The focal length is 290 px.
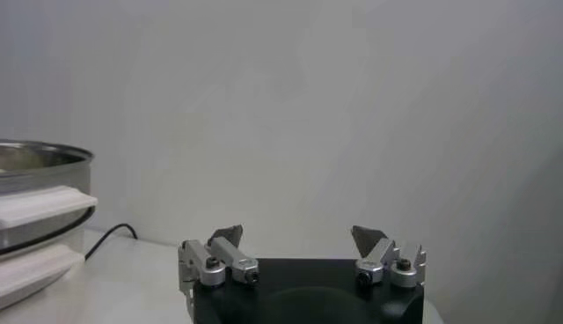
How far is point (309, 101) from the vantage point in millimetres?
541

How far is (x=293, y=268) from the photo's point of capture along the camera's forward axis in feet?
0.518

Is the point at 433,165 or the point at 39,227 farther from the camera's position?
the point at 433,165

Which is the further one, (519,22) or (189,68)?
(189,68)

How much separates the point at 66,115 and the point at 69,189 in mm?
479

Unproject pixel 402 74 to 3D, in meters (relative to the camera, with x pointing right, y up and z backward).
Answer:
(0.206, 0.155, -0.502)

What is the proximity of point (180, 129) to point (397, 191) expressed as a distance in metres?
0.449

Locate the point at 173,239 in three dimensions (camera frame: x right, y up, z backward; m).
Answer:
(-0.245, -0.169, -0.633)

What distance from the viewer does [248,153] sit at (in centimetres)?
57.8

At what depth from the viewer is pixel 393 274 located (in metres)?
0.149

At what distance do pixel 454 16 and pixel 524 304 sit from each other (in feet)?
1.714

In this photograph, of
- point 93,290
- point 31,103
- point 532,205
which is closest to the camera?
point 93,290

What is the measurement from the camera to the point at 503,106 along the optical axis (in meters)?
0.478

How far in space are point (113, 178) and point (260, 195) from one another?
1.151 ft

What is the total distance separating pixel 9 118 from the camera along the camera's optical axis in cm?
69.2

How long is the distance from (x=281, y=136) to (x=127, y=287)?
14.65 inches

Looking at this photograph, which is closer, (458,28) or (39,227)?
(39,227)

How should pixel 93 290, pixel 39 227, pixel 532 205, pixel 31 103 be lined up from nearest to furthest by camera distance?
pixel 39 227
pixel 93 290
pixel 532 205
pixel 31 103

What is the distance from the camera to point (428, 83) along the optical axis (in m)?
0.496

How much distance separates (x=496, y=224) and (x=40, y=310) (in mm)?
668

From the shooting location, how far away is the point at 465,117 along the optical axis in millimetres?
491

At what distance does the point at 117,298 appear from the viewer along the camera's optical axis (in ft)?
1.443

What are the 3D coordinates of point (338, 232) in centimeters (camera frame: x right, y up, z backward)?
(10.4, -13.5, -56.0)
